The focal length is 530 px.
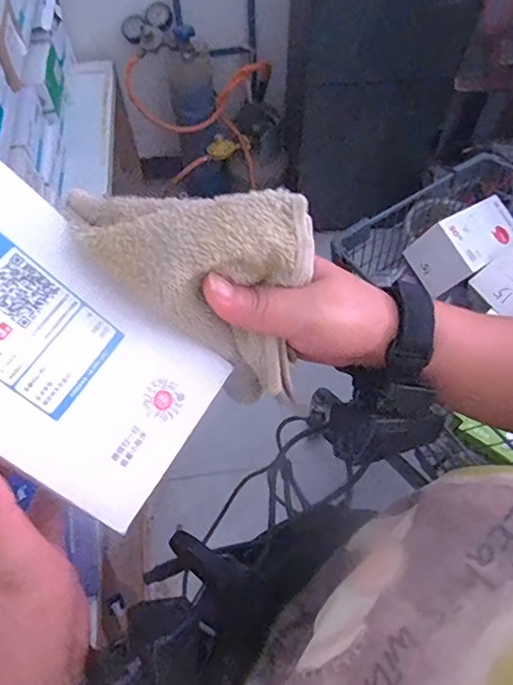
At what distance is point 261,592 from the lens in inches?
15.47

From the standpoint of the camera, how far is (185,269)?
22.6cm

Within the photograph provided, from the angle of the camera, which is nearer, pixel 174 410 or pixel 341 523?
pixel 174 410

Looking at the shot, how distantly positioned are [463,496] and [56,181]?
1.20 m

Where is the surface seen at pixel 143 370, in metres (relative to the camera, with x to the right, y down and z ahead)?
(-0.055, 0.013, 0.256)

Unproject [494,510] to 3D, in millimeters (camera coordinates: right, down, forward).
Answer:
(110, 78, 246)

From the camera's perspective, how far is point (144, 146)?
187.7 cm

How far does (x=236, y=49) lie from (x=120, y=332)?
160.1 centimetres

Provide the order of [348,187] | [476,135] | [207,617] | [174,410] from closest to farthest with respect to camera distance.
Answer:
[174,410] → [207,617] → [476,135] → [348,187]

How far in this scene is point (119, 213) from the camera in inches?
8.94

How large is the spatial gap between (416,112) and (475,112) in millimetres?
181

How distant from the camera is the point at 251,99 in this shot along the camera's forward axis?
1.63 m

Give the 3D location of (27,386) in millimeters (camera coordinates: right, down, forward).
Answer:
(-99, 19, 229)

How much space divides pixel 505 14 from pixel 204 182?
0.96m

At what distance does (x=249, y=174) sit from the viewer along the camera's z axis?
1.72 metres

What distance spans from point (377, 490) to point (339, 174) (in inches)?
63.45

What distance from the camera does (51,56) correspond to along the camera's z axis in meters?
1.31

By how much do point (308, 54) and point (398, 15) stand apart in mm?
272

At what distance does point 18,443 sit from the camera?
0.736ft

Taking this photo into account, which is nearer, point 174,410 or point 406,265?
point 174,410

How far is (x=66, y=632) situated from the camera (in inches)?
9.18

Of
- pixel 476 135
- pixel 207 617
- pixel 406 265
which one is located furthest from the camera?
pixel 476 135

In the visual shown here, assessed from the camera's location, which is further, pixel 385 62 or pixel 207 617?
pixel 385 62
